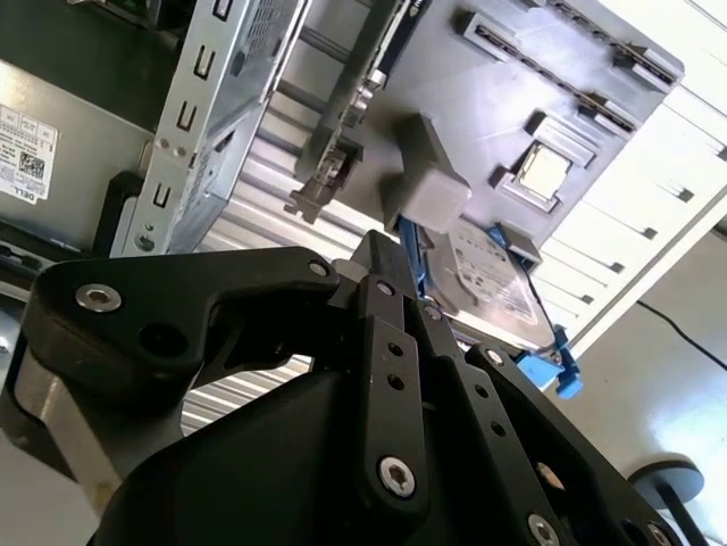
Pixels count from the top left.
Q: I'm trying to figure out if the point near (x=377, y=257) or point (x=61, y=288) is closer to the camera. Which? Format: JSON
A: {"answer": "point (x=61, y=288)"}
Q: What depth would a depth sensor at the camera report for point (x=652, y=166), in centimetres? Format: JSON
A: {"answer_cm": 35.7}
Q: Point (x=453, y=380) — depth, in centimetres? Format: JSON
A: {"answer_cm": 9.4}
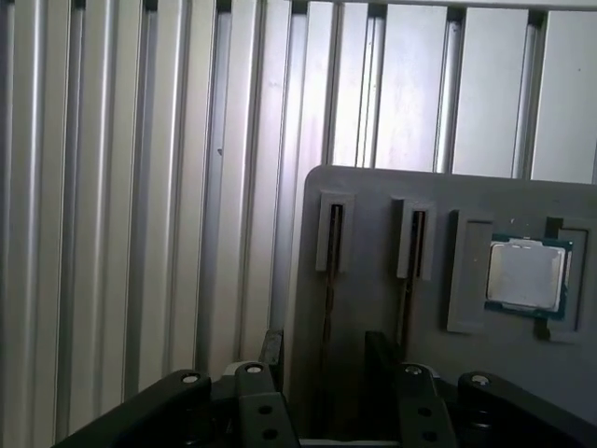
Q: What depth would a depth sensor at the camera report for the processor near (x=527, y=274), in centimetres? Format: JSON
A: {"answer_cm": 16.8}
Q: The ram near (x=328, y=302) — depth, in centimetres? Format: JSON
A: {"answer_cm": 18.3}
